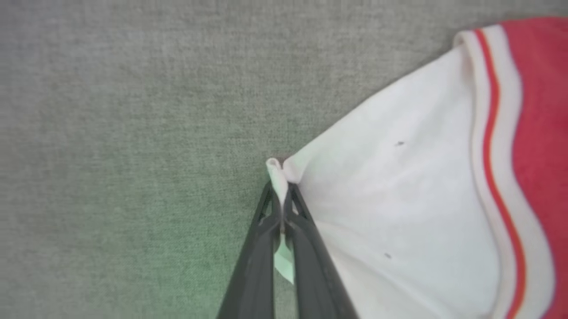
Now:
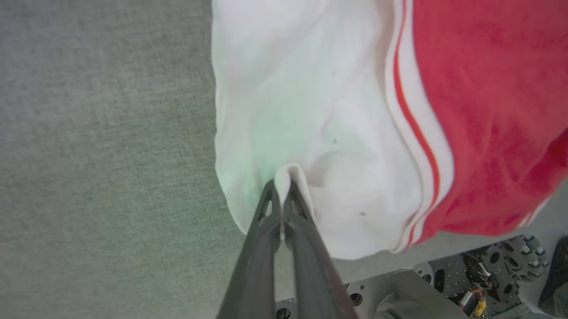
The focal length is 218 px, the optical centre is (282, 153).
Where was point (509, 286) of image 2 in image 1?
out of view
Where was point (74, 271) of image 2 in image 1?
out of view
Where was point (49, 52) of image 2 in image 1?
out of view
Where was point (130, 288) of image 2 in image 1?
out of view
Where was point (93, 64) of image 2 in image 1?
out of view
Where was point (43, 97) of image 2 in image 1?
out of view
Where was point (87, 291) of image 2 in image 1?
out of view
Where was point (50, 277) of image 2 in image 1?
out of view
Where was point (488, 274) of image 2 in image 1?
out of view
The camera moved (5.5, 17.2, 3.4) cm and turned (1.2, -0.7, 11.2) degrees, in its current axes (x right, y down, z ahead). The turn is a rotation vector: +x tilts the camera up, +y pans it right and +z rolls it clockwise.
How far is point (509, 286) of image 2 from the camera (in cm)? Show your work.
Same point in image 1: out of view, so can't triangulate
Estimated depth ~ 45.2 cm
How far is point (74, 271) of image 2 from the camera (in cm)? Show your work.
Same point in image 1: out of view, so can't triangulate
Estimated depth ~ 11.4 cm
